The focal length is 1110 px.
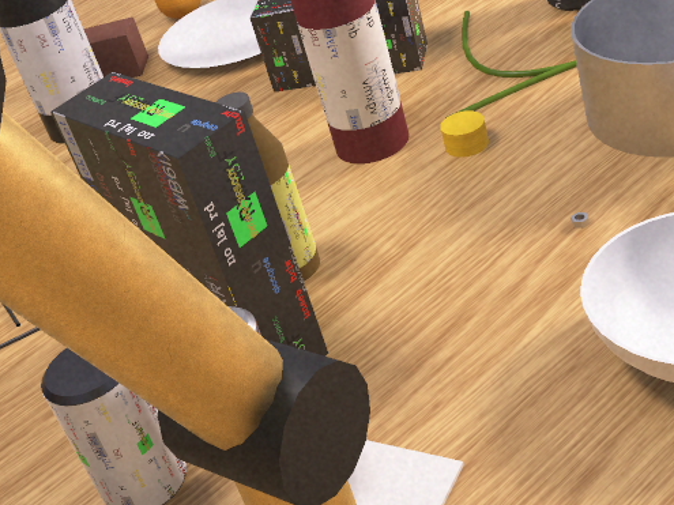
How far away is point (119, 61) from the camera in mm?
1381

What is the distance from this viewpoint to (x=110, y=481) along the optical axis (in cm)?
77.0

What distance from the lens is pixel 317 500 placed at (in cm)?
54.5

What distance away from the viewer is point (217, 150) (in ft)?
2.438

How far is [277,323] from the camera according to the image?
832 mm

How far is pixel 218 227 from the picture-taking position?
76.4cm

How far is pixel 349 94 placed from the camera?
1.046 metres

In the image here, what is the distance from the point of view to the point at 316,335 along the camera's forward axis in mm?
867

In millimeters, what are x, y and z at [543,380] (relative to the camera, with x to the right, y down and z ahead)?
(148, 92, 803)

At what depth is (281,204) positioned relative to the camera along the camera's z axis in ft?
3.018

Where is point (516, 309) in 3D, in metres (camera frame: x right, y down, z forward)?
(0.140, 0.044, 0.870)

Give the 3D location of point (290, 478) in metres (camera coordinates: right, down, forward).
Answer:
(-0.022, 0.106, 0.523)
